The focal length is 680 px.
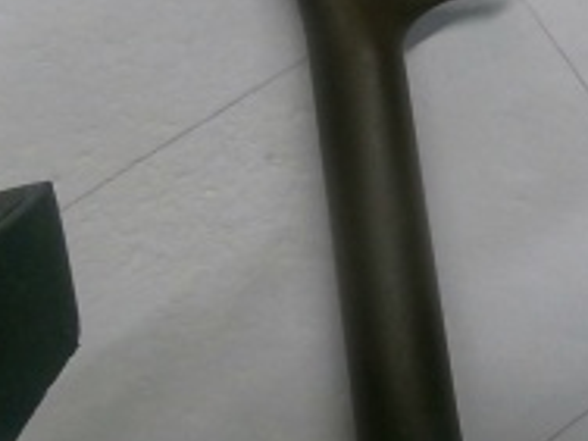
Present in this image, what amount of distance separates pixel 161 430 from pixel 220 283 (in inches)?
1.21

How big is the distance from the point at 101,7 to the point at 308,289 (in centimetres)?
7.2

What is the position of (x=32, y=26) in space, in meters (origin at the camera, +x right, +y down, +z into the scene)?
(-0.053, -0.039, 0.148)

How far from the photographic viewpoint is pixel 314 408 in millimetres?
133

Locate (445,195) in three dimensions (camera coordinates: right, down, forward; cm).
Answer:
(3.2, -0.5, 14.0)

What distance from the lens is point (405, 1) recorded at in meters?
0.14

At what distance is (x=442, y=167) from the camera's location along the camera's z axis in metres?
0.14

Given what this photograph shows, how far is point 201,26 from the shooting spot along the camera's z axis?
5.81 inches

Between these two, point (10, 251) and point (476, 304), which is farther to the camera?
point (476, 304)

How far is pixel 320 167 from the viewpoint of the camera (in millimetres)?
142

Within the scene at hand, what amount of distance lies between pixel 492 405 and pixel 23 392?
90 mm

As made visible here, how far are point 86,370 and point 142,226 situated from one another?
3.0 centimetres

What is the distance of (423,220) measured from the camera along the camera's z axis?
12.9 cm

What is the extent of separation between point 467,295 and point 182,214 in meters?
0.06

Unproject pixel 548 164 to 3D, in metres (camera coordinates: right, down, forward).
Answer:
(0.054, -0.012, 0.141)

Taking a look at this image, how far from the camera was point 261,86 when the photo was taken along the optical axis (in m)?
0.14

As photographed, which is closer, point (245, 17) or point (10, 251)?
point (10, 251)

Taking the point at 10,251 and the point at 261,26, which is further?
the point at 261,26

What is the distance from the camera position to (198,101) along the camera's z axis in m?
0.14

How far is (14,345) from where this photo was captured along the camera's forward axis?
78mm

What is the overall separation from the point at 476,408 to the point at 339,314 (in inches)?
1.33
